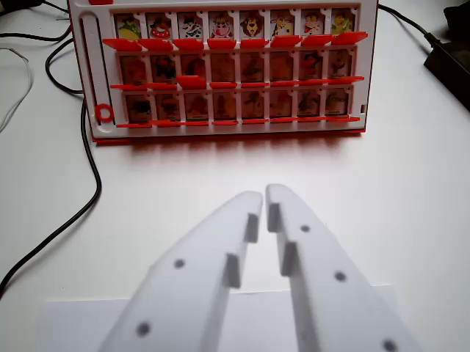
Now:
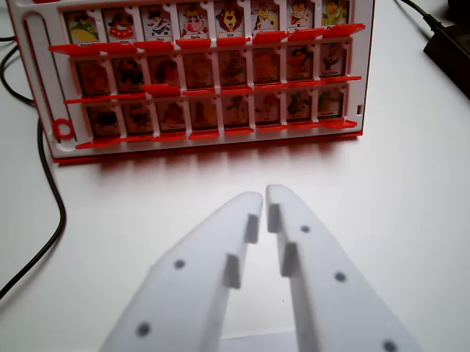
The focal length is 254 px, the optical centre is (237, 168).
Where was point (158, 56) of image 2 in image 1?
[189, 54]
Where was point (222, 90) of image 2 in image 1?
[242, 86]
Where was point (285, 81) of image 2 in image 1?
[297, 80]
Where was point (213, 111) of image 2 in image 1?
[233, 105]
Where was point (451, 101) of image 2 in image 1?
[448, 108]
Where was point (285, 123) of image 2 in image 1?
[296, 118]
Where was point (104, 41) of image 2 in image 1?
[146, 39]
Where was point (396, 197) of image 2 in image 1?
[395, 187]
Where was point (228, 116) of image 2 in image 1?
[246, 110]
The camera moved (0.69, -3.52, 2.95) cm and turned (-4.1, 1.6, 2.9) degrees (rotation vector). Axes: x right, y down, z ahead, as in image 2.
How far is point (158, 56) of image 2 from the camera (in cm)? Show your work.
In image 1: (189, 54)
Lens distortion: small
Without the rotation = (189, 54) rotated by (4.1, -1.6, -2.9) degrees = (173, 34)
Shift in y = 34 - 56 = -22 px
Pixels from centre = 34 - 168 = -134 px
Depth = (focal length × move down - pixels from centre × move ahead) / shift = (254 × (-3.52) - (-134) × 2.95) / (-22) = (-894.08 - (-395.3)) / (-22) = -498.78 / (-22) = 22.7 cm
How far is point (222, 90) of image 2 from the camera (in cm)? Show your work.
In image 1: (242, 86)
Lens distortion: small
Without the rotation = (242, 86) rotated by (4.1, -1.6, -2.9) degrees = (230, 65)
Shift in y = 65 - 90 = -25 px
Pixels from centre = 65 - 168 = -103 px
Depth = (focal length × move down - pixels from centre × move ahead) / shift = (254 × (-3.52) - (-103) × 2.95) / (-25) = (-894.08 - (-303.85)) / (-25) = -590.23 / (-25) = 23.6 cm
